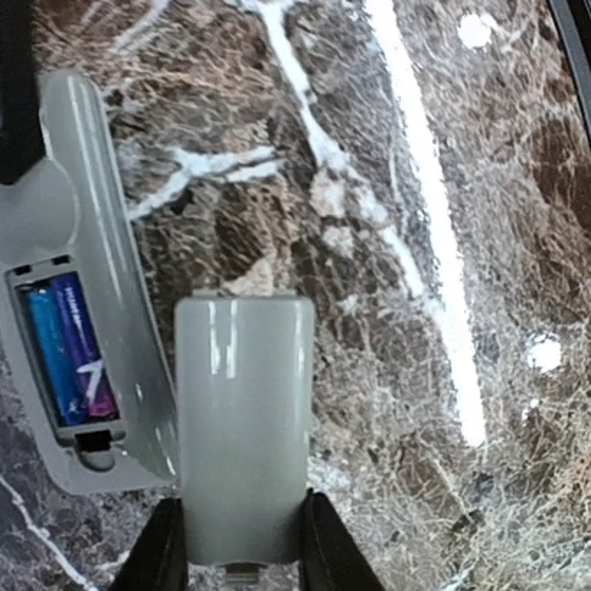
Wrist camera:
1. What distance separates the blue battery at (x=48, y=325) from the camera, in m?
0.135 m.
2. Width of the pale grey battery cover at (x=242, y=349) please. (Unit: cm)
2.3 cm.
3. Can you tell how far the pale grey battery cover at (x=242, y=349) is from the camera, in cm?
8.3 cm.
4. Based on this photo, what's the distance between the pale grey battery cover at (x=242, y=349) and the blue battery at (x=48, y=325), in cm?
7.6 cm.
